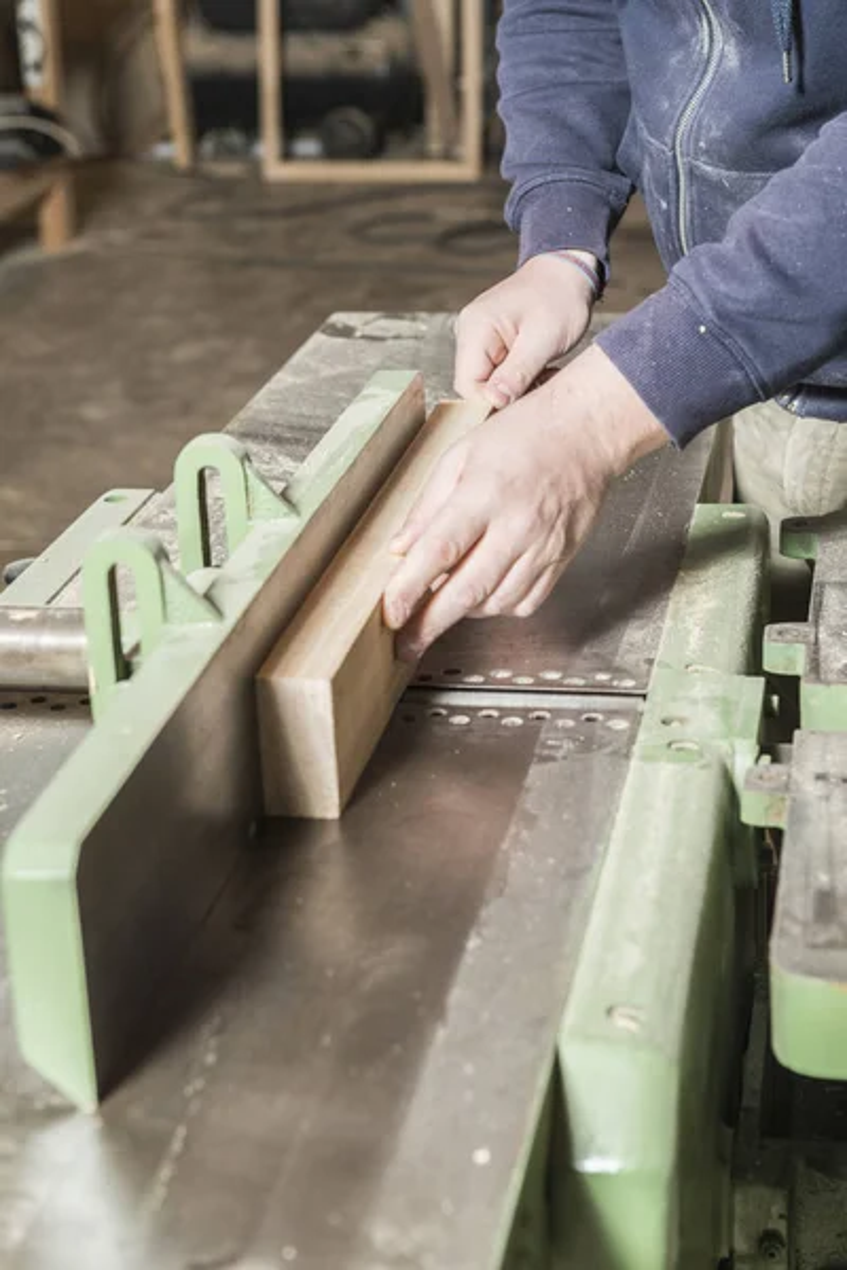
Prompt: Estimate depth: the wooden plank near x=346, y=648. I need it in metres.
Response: about 1.47 m

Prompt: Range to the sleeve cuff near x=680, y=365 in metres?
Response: about 1.55 m

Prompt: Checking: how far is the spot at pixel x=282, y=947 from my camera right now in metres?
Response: about 1.37 m

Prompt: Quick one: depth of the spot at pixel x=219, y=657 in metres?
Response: about 1.39 m

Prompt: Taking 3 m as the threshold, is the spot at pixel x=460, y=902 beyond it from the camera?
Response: no

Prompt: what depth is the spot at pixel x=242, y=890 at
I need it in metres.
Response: about 1.42 m

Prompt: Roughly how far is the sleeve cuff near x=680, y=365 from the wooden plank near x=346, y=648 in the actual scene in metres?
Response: about 0.28 m

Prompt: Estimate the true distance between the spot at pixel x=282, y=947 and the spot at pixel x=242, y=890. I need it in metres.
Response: about 0.06 m

